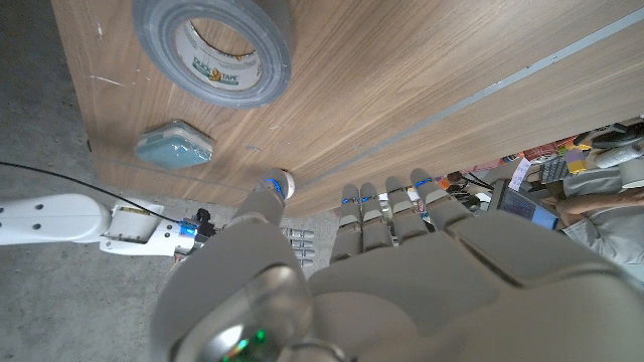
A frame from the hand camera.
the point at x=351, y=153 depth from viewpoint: 49.8 cm.
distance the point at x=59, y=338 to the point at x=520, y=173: 127.2 cm.
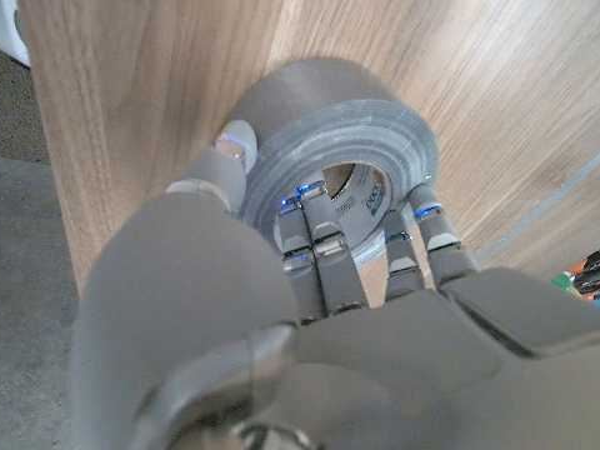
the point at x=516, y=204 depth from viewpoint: 27.2 cm.
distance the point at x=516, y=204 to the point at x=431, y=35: 19.2 cm.
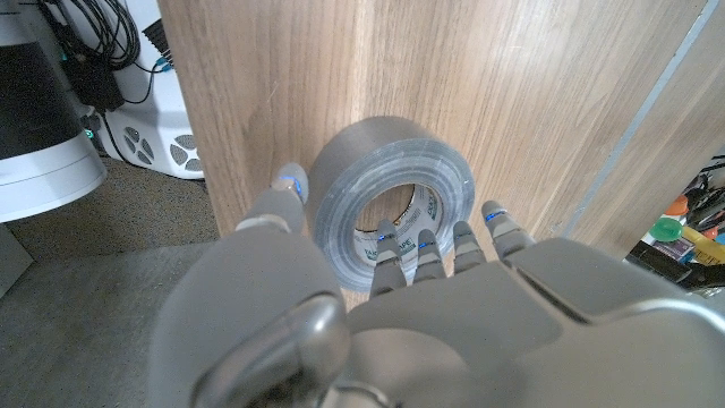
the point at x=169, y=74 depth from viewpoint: 53.3 cm.
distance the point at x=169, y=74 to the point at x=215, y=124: 53.3 cm.
